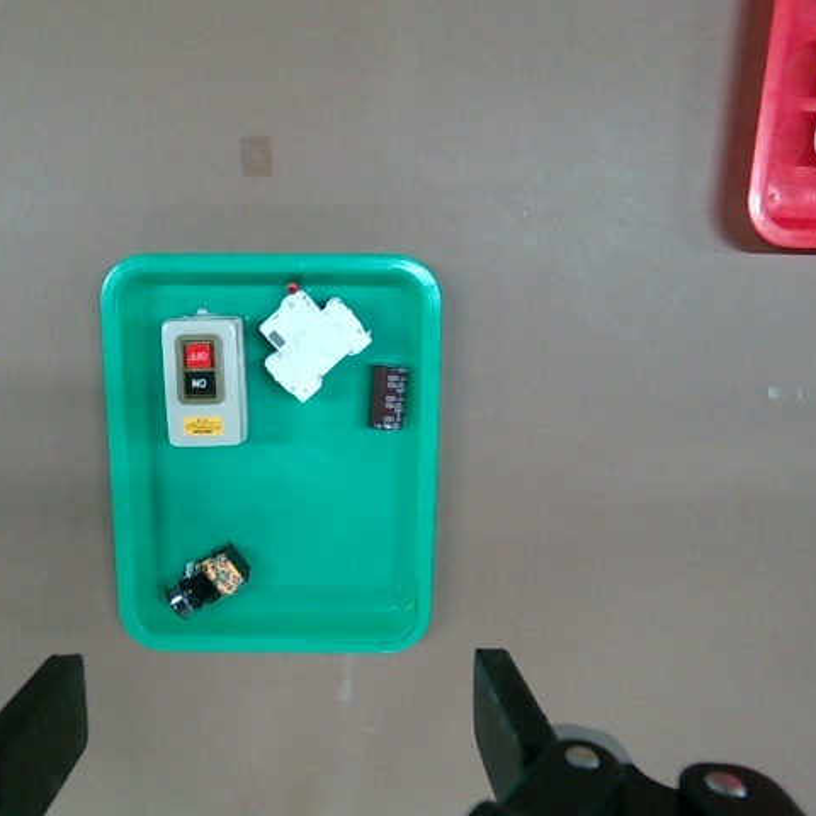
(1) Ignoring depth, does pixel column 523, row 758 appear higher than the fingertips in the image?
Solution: no
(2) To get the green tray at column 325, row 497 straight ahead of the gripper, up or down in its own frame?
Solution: down
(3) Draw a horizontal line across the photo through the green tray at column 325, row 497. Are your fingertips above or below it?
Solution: below
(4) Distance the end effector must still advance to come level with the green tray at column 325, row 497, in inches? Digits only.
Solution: 15.6
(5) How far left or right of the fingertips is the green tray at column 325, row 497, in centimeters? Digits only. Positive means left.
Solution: -1.0
